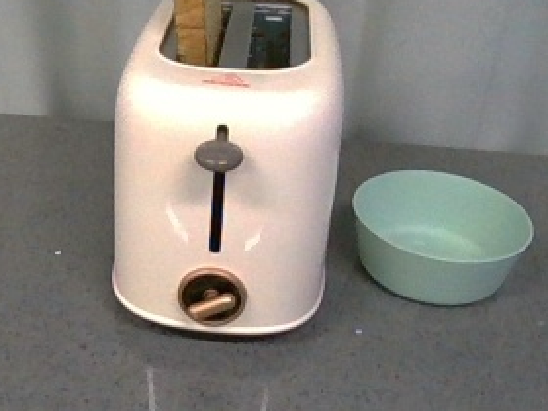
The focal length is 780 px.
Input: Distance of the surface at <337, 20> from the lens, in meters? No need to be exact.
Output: From the lens, the surface at <337, 20> is about 0.70 meters away.
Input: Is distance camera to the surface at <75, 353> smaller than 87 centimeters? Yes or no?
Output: yes
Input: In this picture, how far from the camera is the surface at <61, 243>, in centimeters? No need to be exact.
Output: The camera sees the surface at <61, 243> at a depth of 56 centimeters.
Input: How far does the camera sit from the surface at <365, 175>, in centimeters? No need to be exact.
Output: The surface at <365, 175> sits 71 centimeters from the camera.
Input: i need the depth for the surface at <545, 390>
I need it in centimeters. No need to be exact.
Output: The surface at <545, 390> appears at a camera distance of 47 centimeters.
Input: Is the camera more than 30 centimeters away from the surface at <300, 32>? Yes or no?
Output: yes
